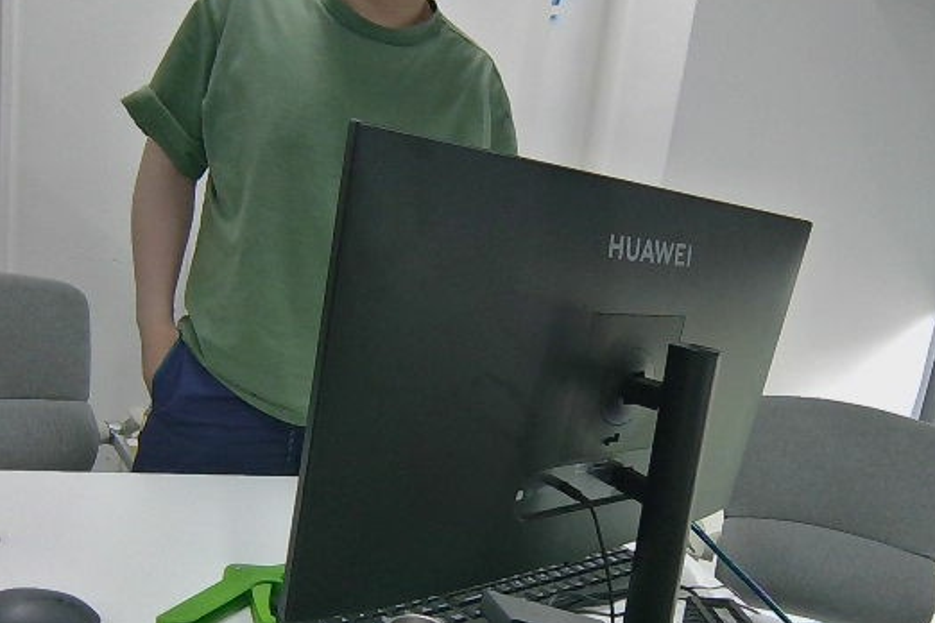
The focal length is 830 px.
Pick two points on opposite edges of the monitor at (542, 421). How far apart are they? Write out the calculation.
True size ~ 31.1 cm
Opposite edges: (521, 570), (580, 171)
Size in the image = sqrt((580 - 521)**2 + (570 - 171)**2) = 403 px
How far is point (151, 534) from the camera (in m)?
0.912
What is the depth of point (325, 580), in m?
0.541
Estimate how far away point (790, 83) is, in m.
1.862
